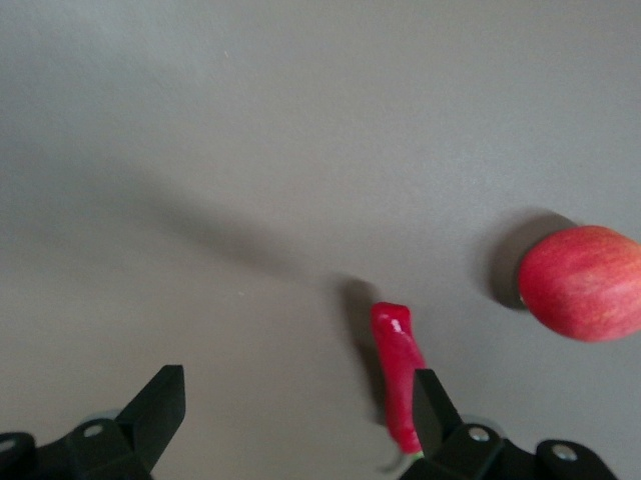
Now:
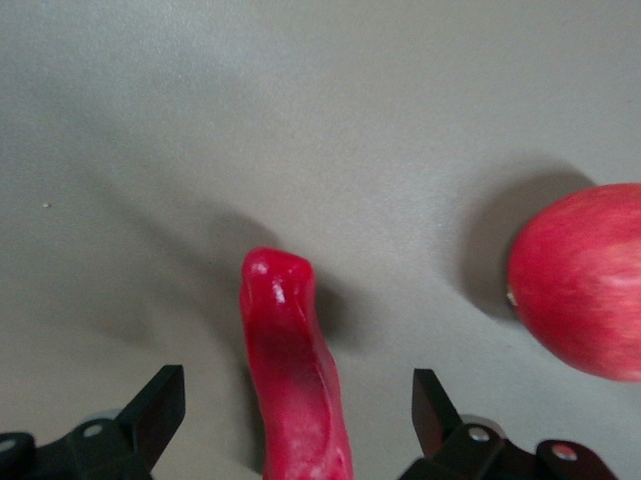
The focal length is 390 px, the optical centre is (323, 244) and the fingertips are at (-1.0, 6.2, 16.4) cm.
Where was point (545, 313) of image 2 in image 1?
[541, 311]
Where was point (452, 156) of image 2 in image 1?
[471, 218]
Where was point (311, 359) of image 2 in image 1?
[414, 359]
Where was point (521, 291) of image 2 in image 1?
[527, 298]
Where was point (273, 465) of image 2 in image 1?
[397, 420]
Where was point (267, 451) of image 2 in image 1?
[392, 413]
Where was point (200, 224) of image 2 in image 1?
[330, 288]
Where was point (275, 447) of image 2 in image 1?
[397, 410]
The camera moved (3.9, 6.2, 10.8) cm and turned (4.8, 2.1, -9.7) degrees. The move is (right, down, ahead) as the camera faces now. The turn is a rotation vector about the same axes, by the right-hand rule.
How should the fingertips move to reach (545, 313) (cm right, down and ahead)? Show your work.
Match in image 1: (541, 311)
Lens distortion: small
Corrected for the turn = (541, 311) rotated by (-4.8, -2.1, 9.7) degrees = (510, 378)
Shift in y = 378 − 313 = 65 px
Pixels from centre = 378 − 244 = 134 px
Depth = (focal length × move down − pixels from centre × move ahead) ÷ shift = (390 × 6.2 − 134 × 10.8) ÷ 65 = (2418 − 1447.2) ÷ 65 = 970.8 ÷ 65 = 14.9 cm
Right of the camera = (x − centre x) × depth ÷ focal length = (545 − 323) × 14.9 ÷ 390 = 8.5 cm
Down from the camera = (y − centre y) × depth ÷ focal length = (313 − 244) × 14.9 ÷ 390 = 2.6 cm
Offset = (right, down, depth) − fingertips = (8.5, 2.6, 14.9) − (-1.0, 6.2, 16.4) = (9.5, -3.6, -1.5) cm
Between the fingers? no
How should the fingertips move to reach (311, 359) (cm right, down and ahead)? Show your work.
Match in image 1: (414, 359)
Lens distortion: small
Corrected for the turn = (414, 359) rotated by (-4.8, -2.1, 9.7) degrees = (378, 407)
Shift in x = 378 − 311 = 67 px
Pixels from centre = 378 − 323 = 55 px
Depth = (focal length × move right − pixels from centre × move ahead) ÷ shift = (390 × 3.9 − 55 × 10.8) ÷ 67 = (1521 − 594) ÷ 67 = 927 ÷ 67 = 13.8 cm
Right of the camera = (x − centre x) × depth ÷ focal length = (311 − 323) × 13.8 ÷ 390 = -0.4 cm
Down from the camera = (y − centre y) × depth ÷ focal length = (359 − 244) × 13.8 ÷ 390 = 4.1 cm
Offset = (right, down, depth) − fingertips = (-0.4, 4.1, 13.8) − (-1.0, 6.2, 16.4) = (0.6, -2.1, -2.6) cm
Between the fingers? no
